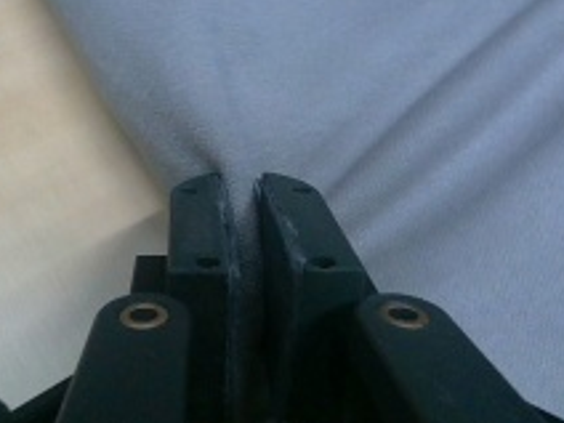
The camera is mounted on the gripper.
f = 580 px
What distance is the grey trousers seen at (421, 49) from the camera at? 14.3 centimeters
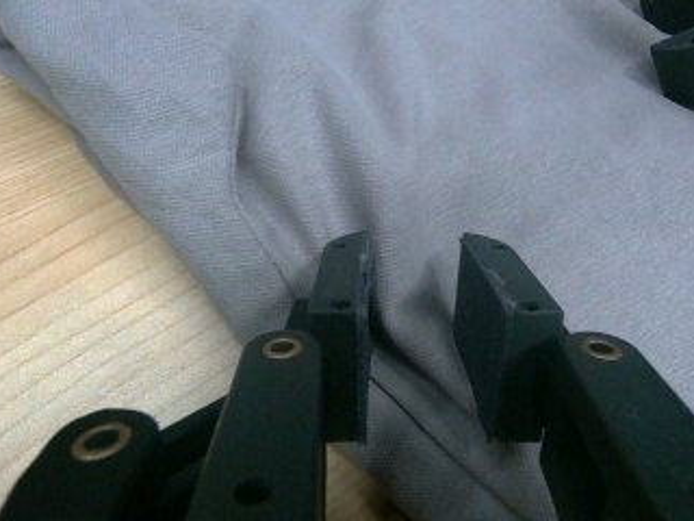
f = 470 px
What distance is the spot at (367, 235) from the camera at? 9.6 centimeters
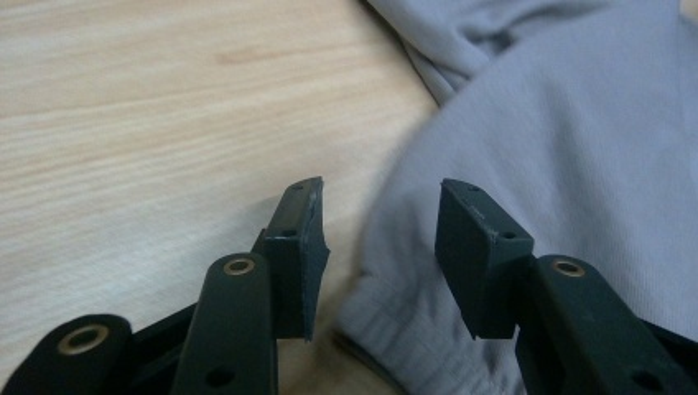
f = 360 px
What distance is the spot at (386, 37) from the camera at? 16.2 centimeters
